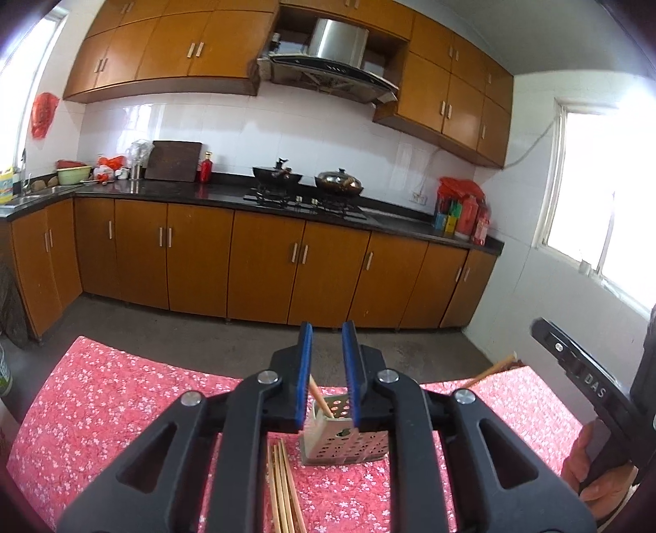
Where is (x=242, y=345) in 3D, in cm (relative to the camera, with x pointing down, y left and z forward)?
(44.3, 48.5, 133.2)

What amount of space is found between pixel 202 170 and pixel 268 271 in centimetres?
87.7

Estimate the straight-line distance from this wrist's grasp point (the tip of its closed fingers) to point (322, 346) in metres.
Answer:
1.448

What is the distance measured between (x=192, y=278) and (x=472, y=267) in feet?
6.245

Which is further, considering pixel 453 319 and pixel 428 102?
pixel 453 319

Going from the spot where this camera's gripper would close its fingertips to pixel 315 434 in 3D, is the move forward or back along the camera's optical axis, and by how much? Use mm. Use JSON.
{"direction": "forward", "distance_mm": 113}

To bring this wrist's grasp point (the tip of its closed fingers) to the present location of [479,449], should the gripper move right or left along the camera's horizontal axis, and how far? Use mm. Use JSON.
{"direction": "right", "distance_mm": 40}

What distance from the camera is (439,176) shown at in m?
1.946

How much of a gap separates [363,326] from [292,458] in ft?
4.735

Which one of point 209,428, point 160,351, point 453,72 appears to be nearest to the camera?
point 209,428

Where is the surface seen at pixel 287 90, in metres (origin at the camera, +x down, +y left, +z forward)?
(-1.268, 0.287, 1.467)

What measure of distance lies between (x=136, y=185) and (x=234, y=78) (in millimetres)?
911

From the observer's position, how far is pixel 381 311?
1.655 meters

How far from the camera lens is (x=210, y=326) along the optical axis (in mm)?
1402

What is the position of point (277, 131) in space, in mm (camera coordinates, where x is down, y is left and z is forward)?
(-963, 353, 1577)

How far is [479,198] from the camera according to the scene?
5.814 ft

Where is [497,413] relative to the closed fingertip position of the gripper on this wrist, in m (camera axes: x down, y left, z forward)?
(0.296, -0.389, 0.274)

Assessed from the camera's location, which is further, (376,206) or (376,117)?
(376,206)

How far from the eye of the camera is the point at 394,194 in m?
1.934

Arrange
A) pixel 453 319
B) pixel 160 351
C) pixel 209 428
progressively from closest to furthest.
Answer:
pixel 209 428, pixel 160 351, pixel 453 319

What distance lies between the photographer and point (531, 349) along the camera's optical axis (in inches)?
50.07

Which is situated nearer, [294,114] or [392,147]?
[294,114]

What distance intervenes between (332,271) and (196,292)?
2.668 ft

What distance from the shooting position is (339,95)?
1.536 metres

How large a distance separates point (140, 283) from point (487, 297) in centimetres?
252.9

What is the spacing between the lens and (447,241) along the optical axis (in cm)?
154.2

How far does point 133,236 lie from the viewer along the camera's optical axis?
1.109 metres
